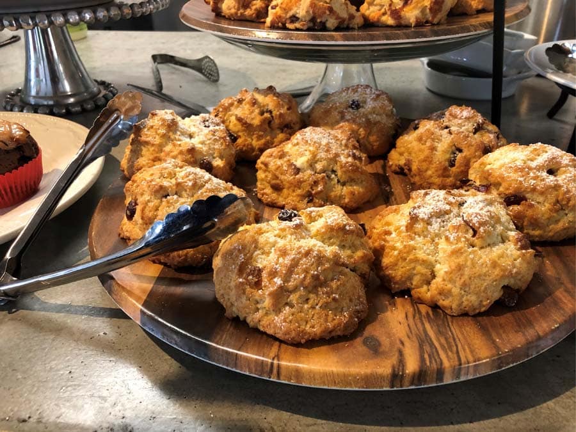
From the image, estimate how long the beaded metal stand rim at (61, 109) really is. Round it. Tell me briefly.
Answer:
Estimated 12 cm.
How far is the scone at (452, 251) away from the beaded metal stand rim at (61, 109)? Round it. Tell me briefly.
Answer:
Roughly 47 cm.
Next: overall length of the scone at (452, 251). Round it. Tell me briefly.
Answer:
11 cm or so.
